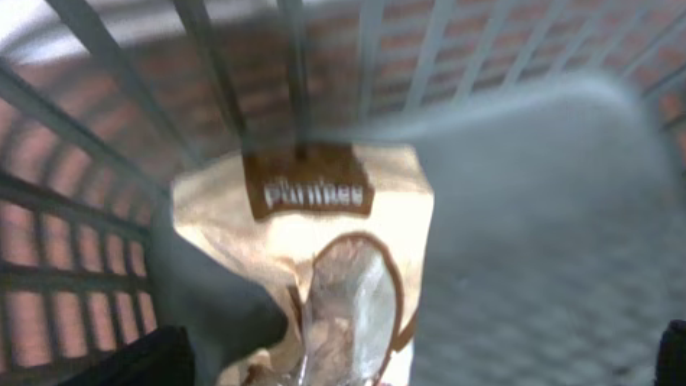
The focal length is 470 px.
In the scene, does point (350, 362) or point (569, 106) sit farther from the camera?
point (569, 106)

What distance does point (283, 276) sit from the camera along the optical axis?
0.259m

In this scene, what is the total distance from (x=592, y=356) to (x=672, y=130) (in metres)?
0.161

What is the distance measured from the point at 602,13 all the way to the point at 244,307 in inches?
10.04

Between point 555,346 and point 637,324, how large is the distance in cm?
6.2

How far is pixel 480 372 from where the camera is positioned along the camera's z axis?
28.4 cm

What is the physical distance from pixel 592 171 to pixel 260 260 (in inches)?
9.23

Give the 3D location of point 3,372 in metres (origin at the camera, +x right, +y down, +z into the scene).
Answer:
(-0.117, 0.062, 0.173)

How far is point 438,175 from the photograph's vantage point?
0.307 meters

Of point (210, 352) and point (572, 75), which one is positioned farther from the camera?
point (572, 75)

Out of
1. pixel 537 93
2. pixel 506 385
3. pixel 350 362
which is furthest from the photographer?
pixel 537 93

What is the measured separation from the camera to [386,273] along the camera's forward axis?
10.55 inches

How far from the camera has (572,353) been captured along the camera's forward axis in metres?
0.291

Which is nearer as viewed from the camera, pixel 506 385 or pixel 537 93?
pixel 506 385

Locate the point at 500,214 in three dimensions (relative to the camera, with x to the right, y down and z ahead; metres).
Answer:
(0.105, 0.015, 0.306)

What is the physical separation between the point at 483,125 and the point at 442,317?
131 millimetres

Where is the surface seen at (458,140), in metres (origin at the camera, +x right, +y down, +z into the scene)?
(0.078, -0.035, 0.312)

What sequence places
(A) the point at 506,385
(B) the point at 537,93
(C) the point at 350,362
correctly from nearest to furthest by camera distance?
(C) the point at 350,362 → (A) the point at 506,385 → (B) the point at 537,93

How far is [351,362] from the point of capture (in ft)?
0.841

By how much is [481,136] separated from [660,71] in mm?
123

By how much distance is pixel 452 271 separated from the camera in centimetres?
29.6

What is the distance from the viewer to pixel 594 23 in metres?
0.239

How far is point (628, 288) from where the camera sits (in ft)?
0.990
